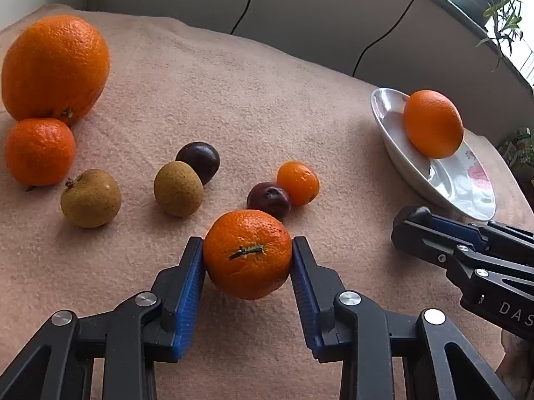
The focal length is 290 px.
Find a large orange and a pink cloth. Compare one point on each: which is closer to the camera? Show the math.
Large orange: at (247, 249), depth ≈ 10.1 cm
Pink cloth: at (262, 97), depth ≈ 24.1 cm
Depths: 10.1 < 24.1
Closer to the camera: large orange
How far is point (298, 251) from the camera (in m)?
0.107
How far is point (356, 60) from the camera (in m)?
0.477
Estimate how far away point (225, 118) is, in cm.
20.9
